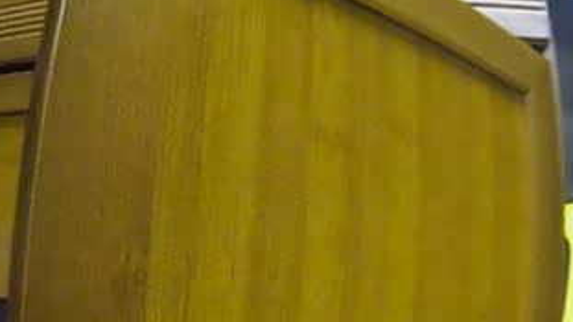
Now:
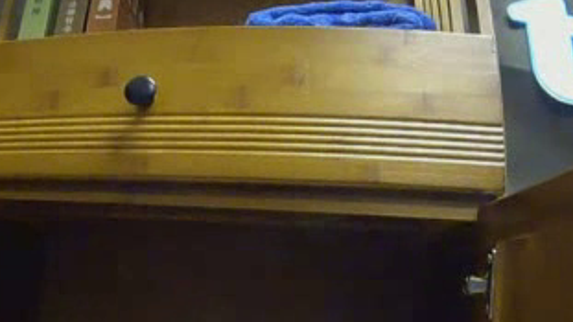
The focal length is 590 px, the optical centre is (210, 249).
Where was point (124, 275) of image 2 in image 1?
hidden
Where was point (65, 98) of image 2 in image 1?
out of view
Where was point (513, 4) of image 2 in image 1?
out of view
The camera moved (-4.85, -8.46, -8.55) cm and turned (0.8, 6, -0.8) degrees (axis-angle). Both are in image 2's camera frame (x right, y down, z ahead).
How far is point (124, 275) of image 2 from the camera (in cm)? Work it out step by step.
In image 1: hidden, so can't triangulate
Depth by eye ≈ 83.7 cm
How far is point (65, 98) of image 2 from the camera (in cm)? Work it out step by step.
In image 1: out of view, so can't triangulate
Depth by eye ≈ 47.9 cm
